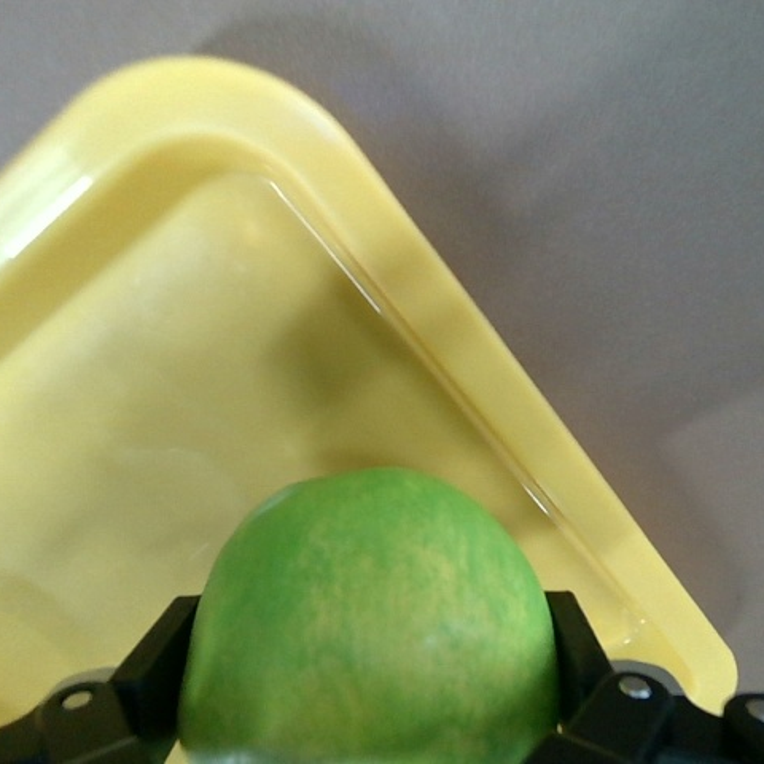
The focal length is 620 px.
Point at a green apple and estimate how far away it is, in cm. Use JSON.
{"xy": [374, 627], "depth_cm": 11.0}
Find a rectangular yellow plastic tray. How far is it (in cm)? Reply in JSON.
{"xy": [187, 314], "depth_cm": 16.0}
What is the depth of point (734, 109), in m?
0.144
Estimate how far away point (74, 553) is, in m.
0.200
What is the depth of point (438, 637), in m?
0.110
